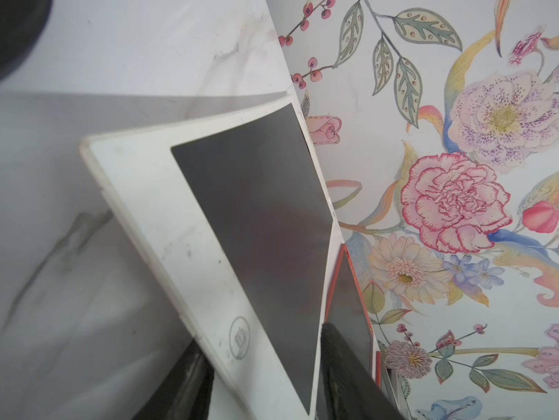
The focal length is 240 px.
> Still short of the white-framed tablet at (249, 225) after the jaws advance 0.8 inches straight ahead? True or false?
true
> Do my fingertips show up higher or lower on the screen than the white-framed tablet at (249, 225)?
lower
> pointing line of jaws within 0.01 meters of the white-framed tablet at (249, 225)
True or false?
false
